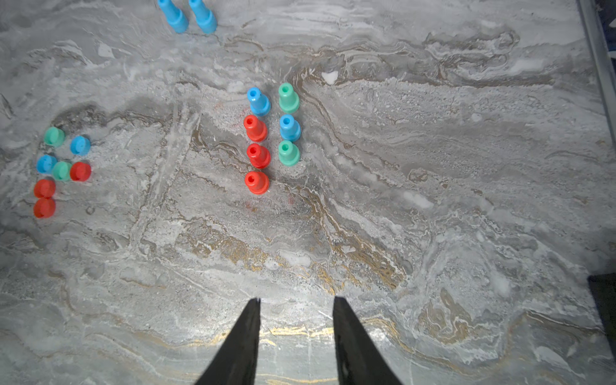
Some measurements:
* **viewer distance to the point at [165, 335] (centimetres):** 26.2
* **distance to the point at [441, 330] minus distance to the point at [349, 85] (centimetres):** -5.2
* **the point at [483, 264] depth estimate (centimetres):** 23.1
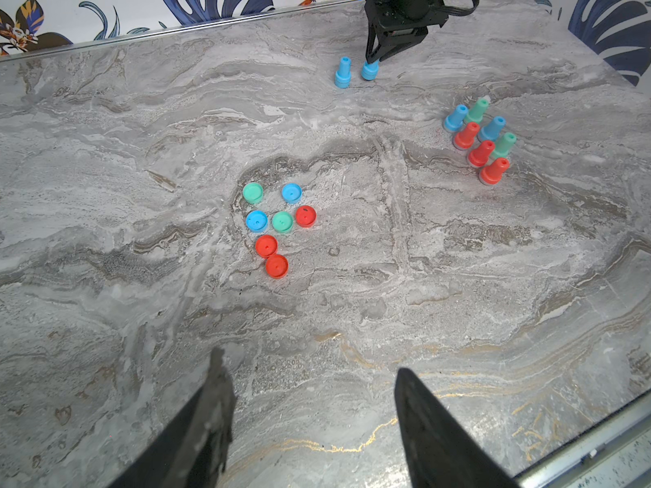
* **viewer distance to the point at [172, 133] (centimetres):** 37.9
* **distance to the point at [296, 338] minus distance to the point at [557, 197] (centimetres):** -10.0
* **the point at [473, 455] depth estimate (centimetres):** 6.6
